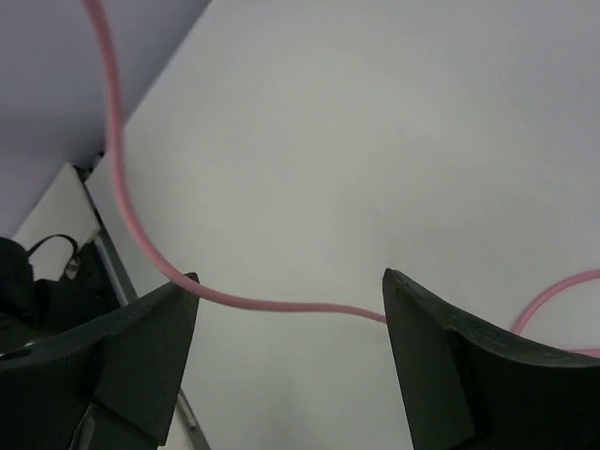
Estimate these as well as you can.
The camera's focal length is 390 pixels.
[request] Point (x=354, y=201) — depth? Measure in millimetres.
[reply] 284 millimetres
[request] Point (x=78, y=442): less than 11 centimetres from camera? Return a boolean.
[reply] true
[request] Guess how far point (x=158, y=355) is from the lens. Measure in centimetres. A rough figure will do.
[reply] 11 centimetres
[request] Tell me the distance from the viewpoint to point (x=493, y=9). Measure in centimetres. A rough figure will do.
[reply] 27 centimetres
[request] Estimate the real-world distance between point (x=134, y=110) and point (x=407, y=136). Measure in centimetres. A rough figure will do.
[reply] 41 centimetres
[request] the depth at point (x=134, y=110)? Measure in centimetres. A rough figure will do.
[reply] 53 centimetres
